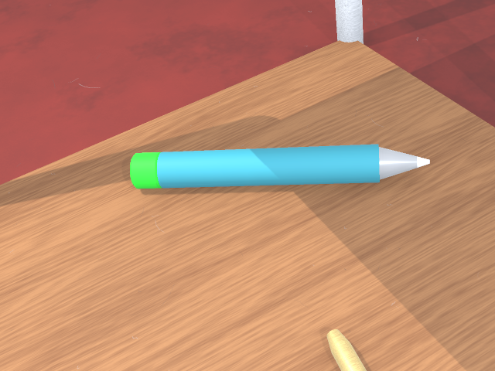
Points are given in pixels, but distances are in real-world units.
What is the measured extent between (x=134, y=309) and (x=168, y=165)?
75 mm

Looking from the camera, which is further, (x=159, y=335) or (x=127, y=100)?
(x=127, y=100)

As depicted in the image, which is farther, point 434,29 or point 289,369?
point 434,29

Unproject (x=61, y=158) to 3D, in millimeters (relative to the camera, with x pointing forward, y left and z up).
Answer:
(365, 106, 16)

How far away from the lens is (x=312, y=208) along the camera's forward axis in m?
0.29

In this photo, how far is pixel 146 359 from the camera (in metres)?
0.25

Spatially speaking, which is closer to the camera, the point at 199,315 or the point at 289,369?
the point at 289,369

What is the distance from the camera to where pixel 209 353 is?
9.65 inches

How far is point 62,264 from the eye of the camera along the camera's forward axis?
11.50 inches

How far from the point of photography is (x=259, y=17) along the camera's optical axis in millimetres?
455

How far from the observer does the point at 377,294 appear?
0.834 ft

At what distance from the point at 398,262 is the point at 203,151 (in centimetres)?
10.7

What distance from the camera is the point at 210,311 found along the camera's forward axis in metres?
0.26

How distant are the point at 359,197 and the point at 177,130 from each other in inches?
4.51

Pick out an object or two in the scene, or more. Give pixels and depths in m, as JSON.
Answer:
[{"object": "marker", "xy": [270, 166], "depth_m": 0.298}]

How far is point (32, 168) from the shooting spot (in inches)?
14.24

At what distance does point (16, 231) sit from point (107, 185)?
0.05m

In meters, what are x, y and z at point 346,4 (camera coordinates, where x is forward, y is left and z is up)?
(0.382, -0.059, 0.108)
